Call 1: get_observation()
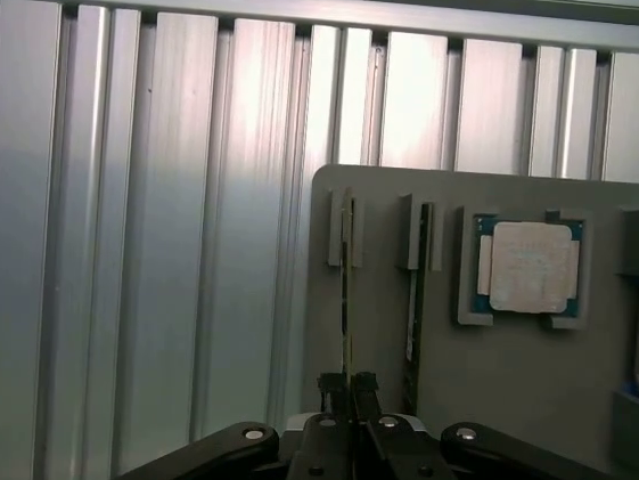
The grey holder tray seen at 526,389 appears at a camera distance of 226 millimetres.
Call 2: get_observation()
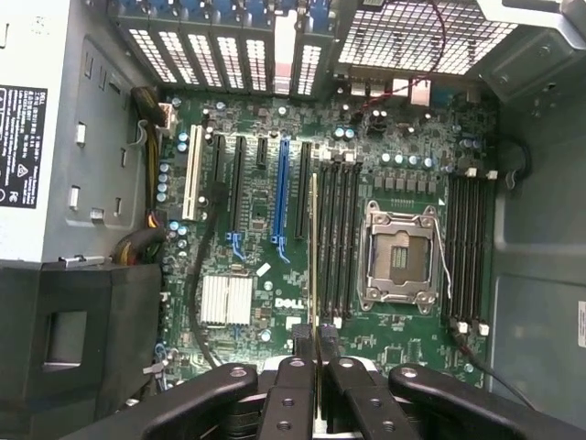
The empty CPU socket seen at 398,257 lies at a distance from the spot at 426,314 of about 61 millimetres.
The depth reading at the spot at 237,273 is 332 millimetres.
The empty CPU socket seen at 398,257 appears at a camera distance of 339 millimetres.
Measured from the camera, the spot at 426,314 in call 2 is 340 millimetres away.
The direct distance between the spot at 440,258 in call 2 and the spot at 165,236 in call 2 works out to 249 millimetres.
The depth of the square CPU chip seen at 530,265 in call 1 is 214 millimetres.
